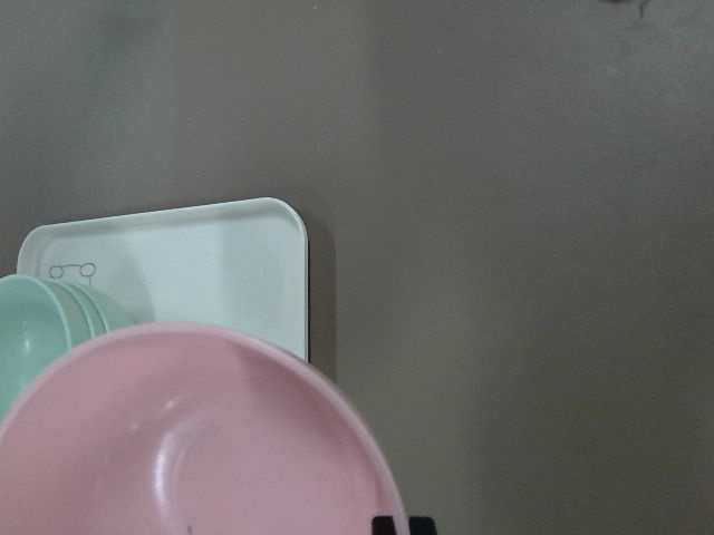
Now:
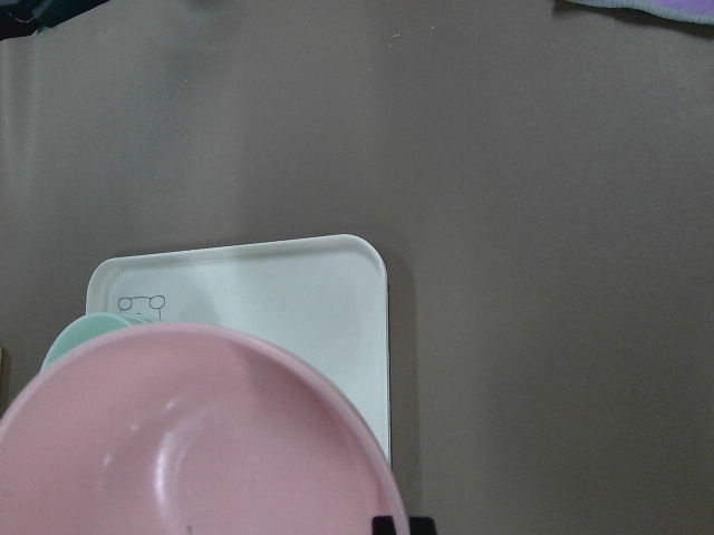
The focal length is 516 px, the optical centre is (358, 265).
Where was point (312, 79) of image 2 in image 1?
[241, 42]
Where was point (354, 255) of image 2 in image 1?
[276, 219]
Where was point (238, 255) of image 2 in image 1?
[165, 221]
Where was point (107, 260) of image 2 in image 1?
[38, 227]
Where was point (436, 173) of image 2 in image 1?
[357, 135]
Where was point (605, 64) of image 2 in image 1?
[518, 24]
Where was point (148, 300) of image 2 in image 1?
[79, 268]
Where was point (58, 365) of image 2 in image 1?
moved
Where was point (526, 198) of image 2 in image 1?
[440, 160]
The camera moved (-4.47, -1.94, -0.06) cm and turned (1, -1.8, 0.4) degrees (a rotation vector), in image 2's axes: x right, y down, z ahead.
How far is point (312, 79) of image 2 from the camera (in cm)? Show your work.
Same point in image 1: (241, 42)
Lens distortion: small
Without the rotation = (241, 42) rotated by (-1, 1.8, -0.4) degrees = (257, 55)
Parallax in x = 257 - 312 = -55 px
Pixels from centre = 257 - 358 = -101 px
Depth = (focal length × move right - pixels from centre × move ahead) / parallax = (516 × (-4.47) - (-101) × (-0.06)) / (-55) = (-2306.52 - 6.06) / (-55) = -2312.58 / (-55) = 42.0 cm
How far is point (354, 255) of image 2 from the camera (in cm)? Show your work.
Same point in image 1: (276, 219)
Lens distortion: small
Without the rotation = (276, 219) rotated by (-1, 1.8, -0.4) degrees = (292, 229)
Parallax in x = 292 - 354 = -62 px
Pixels from centre = 292 - 358 = -66 px
Depth = (focal length × move right - pixels from centre × move ahead) / parallax = (516 × (-4.47) - (-66) × (-0.06)) / (-62) = (-2306.52 - 3.96) / (-62) = -2310.48 / (-62) = 37.3 cm
